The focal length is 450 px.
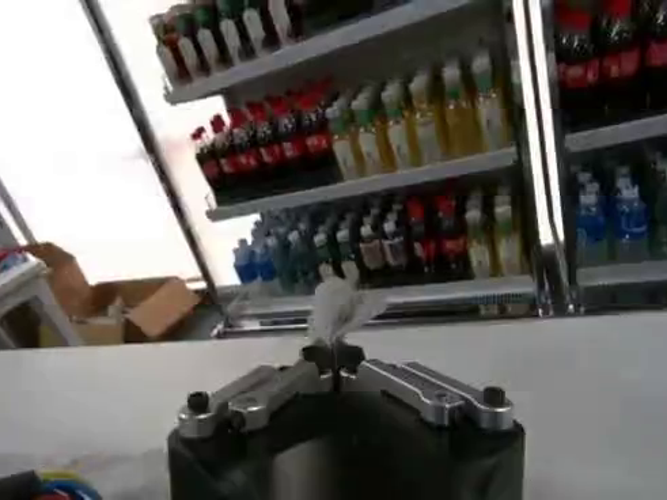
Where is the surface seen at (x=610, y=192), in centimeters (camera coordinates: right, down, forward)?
(65.6, -13.6, 107.9)

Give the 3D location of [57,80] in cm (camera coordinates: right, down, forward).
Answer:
(-133.5, -81.7, 213.5)

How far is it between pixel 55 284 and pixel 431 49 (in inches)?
90.59

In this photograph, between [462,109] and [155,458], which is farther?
[462,109]

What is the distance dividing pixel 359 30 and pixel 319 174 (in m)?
0.380

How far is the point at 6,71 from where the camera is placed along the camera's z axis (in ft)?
7.239

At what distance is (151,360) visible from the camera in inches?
21.02

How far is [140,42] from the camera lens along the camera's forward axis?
191.1 centimetres

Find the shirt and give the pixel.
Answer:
[338, 306]

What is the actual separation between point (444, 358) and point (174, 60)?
1193 mm

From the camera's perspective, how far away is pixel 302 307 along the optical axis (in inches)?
53.80

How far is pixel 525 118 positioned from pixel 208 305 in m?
1.871

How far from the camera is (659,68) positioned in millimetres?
916

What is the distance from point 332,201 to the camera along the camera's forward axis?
4.859 feet

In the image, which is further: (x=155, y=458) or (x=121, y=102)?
(x=121, y=102)

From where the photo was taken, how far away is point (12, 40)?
2102 millimetres

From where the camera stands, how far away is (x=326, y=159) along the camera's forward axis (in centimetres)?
123.7

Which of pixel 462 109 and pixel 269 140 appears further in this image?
pixel 269 140
